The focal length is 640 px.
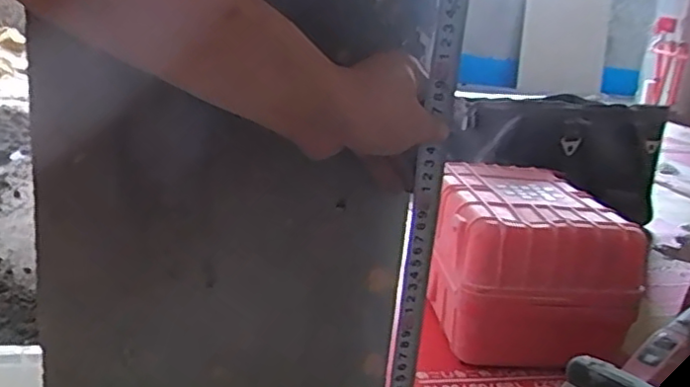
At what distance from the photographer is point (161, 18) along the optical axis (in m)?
0.343

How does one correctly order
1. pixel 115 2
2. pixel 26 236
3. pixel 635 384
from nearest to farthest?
1. pixel 115 2
2. pixel 635 384
3. pixel 26 236

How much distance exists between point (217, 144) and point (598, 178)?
1.016 meters

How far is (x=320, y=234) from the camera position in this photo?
512 millimetres

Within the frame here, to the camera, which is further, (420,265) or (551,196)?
(551,196)

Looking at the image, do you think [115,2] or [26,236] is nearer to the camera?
[115,2]

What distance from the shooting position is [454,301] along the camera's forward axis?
829 millimetres

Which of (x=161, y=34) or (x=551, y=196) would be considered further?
(x=551, y=196)

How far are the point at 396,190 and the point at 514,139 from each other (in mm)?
827

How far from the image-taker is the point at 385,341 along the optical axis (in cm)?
53.9

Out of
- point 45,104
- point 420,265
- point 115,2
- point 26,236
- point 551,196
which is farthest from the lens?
point 26,236

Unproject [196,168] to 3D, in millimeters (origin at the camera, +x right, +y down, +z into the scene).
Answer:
(-110, -19, 474)

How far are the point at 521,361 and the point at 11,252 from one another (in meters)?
1.017

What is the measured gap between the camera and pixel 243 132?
466 mm

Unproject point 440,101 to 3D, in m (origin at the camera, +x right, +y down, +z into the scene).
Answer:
(0.072, -0.070, 0.485)

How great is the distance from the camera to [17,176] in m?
1.816

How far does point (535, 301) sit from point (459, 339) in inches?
4.44

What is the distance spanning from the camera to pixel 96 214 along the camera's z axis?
0.473 meters

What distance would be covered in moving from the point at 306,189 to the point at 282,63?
0.448 feet

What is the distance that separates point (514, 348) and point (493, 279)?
10.6 centimetres

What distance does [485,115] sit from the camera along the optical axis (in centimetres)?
127.0

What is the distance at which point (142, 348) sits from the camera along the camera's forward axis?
0.506 meters

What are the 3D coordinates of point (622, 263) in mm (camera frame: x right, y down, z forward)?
(346, 87, 801)
